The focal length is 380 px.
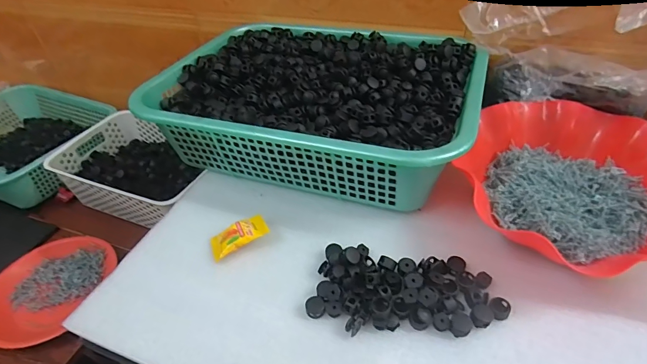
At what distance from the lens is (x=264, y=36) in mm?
572

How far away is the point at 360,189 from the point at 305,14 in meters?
0.365

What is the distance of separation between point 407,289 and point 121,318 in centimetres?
26.1

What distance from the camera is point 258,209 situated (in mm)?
432

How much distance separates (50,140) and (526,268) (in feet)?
3.411

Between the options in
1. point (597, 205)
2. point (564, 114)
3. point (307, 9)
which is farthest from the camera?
point (307, 9)

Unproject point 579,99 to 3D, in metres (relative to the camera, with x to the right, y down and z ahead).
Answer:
(0.297, -0.096, 0.440)

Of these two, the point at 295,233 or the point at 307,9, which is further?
the point at 307,9

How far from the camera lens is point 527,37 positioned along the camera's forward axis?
48.0 cm

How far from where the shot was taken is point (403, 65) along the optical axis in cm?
48.2

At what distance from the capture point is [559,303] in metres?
0.324

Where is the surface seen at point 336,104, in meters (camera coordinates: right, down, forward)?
(0.016, -0.092, 0.449)

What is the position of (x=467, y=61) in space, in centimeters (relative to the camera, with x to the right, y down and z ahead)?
(18.0, -15.1, 47.6)

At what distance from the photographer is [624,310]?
0.315 metres

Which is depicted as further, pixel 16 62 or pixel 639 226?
pixel 16 62

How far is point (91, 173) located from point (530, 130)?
722 mm

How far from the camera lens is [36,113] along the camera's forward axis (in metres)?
1.036

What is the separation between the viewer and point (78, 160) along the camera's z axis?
2.548 ft

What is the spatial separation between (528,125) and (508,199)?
11.9 cm

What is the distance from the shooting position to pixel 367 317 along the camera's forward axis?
0.321 m

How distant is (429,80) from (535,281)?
0.252m

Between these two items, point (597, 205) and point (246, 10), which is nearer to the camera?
point (597, 205)

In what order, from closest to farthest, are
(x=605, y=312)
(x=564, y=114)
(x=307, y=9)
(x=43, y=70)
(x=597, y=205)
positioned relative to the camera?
(x=605, y=312) < (x=597, y=205) < (x=564, y=114) < (x=307, y=9) < (x=43, y=70)
